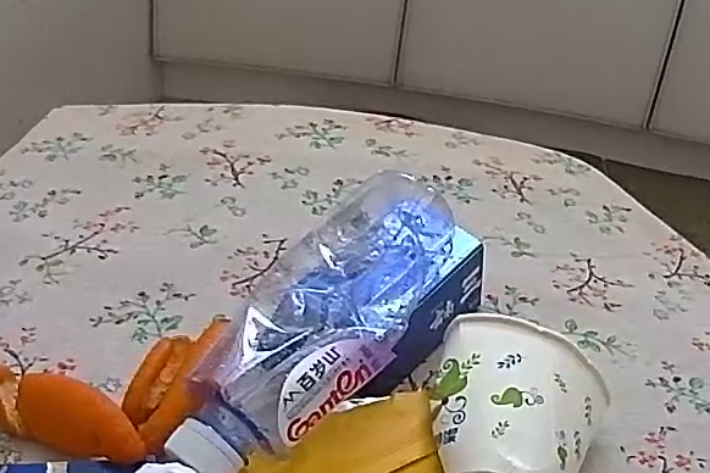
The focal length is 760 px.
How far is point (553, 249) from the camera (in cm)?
49.9
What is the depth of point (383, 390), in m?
0.36
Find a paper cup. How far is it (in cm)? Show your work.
Pixel: (519, 401)
Edge pixels: (430, 377), (588, 445)
Size in pixels = sqrt((588 - 430)**2 + (445 - 377)**2) = 172 px
Actual size ~ 7.7 cm
Distance = focal length * actual size / size in pixels = 760 * 7.7 / 172 = 34.0 cm
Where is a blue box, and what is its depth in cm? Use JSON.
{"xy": [458, 291], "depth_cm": 40.6}
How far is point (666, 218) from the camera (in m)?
1.10
